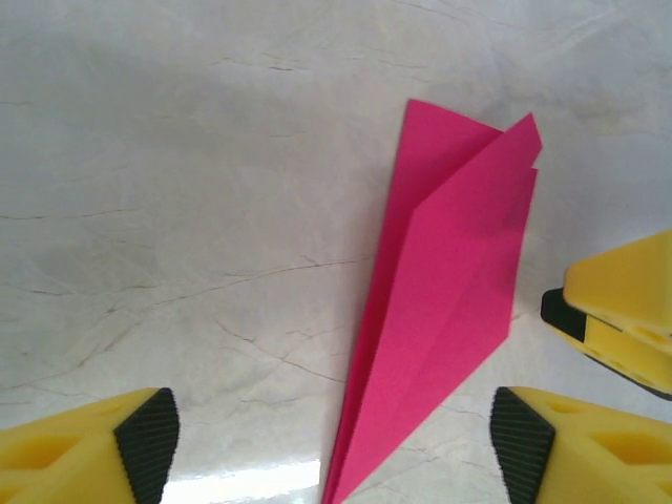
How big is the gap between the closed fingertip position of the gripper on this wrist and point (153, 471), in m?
0.040

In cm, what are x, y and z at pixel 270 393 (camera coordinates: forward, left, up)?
(15.9, 2.3, -5.4)

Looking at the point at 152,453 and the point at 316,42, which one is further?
the point at 316,42

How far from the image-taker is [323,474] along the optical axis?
6.63 inches

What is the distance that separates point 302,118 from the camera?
16.8cm

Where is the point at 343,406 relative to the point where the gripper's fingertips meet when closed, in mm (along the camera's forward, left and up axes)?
(80, -5, -29)

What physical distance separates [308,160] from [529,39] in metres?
0.169

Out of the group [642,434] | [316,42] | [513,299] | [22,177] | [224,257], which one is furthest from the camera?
[513,299]

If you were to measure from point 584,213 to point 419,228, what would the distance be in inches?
5.57

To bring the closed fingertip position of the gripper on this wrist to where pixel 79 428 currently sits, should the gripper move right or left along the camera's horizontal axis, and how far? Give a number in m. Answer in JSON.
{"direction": "left", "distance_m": 0.045}

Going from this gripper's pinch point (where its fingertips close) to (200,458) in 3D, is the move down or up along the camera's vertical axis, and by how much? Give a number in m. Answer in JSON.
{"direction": "down", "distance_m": 0.038}

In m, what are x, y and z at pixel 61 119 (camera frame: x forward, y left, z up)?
(0.129, 0.085, 0.042)

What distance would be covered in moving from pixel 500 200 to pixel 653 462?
16.6 cm

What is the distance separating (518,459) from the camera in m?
0.083

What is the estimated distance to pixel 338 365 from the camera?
0.568 ft

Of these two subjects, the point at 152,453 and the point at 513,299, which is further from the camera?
the point at 513,299

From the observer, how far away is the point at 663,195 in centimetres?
31.1

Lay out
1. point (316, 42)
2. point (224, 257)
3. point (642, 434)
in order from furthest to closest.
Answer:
point (316, 42) > point (224, 257) > point (642, 434)

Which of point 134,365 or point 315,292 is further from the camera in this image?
point 315,292

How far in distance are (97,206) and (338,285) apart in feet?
0.308

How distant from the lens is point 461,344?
0.205 meters

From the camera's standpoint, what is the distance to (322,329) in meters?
0.170

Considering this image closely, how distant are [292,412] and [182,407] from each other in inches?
1.68

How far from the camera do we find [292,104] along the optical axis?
6.56 inches

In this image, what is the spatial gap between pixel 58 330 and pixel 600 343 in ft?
0.720

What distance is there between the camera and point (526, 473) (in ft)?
0.262

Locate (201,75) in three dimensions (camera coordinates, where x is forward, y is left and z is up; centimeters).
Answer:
(15.0, 4.7, 6.5)
